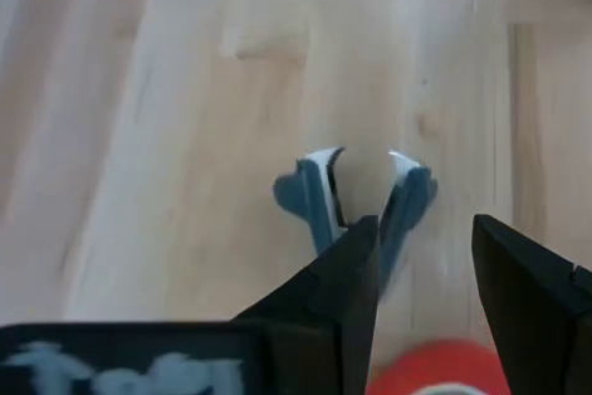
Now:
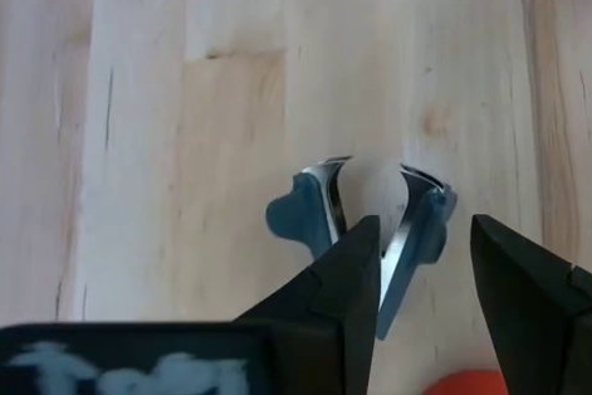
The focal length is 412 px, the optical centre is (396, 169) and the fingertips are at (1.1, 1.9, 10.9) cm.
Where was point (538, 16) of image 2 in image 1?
[520, 49]
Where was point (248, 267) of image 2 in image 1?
[249, 234]
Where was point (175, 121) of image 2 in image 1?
[201, 106]
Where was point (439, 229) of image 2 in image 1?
[424, 203]
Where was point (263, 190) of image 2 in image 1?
[271, 168]
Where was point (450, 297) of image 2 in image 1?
[428, 266]
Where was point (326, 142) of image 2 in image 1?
[330, 132]
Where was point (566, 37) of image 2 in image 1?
[542, 67]
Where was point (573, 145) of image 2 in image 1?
[543, 153]
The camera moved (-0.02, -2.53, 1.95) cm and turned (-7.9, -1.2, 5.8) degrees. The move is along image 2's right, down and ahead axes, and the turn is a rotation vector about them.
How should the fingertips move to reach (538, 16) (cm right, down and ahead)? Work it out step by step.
Same point in image 1: (520, 49)
Lens distortion: small
Corrected for the turn = (520, 49) rotated by (7.9, 1.2, -5.8) degrees = (520, -30)
Shift in y = -30 − 16 = -46 px
Pixels from centre = -30 − 169 = -199 px
Depth = (focal length × move down − pixels from centre × move ahead) ÷ shift = (412 × (-2.53) − (-199) × 1.95) ÷ (-46) = (-1042.36 − (-388.05)) ÷ (-46) = -654.31 ÷ (-46) = 14.2 cm
Right of the camera = (x − centre x) × depth ÷ focal length = (538 − 396) × 14.2 ÷ 412 = 4.9 cm
Down from the camera = (y − centre y) × depth ÷ focal length = (16 − 169) × 14.2 ÷ 412 = -5.3 cm
From the fingertips = (right, down, depth) − fingertips = (4.9, -5.3, 14.2) − (1.1, 1.9, 10.9) = (3.8, -7.2, 3.3) cm
Between the fingers? no
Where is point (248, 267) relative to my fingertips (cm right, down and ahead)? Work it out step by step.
Same point in image 1: (249, 234)
Lens distortion: small
Corrected for the turn = (249, 234) rotated by (7.9, 1.2, -5.8) degrees = (265, 190)
Shift in y = 190 − 267 = -77 px
Pixels from centre = 190 − 169 = 21 px
Depth = (focal length × move down − pixels from centre × move ahead) ÷ shift = (412 × (-2.53) − 21 × 1.95) ÷ (-77) = (-1042.36 − 40.95) ÷ (-77) = -1083.31 ÷ (-77) = 14.1 cm
Right of the camera = (x − centre x) × depth ÷ focal length = (248 − 396) × 14.1 ÷ 412 = -5.1 cm
Down from the camera = (y − centre y) × depth ÷ focal length = (267 − 169) × 14.1 ÷ 412 = 3.4 cm
From the fingertips = (right, down, depth) − fingertips = (-5.1, 3.4, 14.1) − (1.1, 1.9, 10.9) = (-6.2, 1.5, 3.2) cm
Between the fingers? no
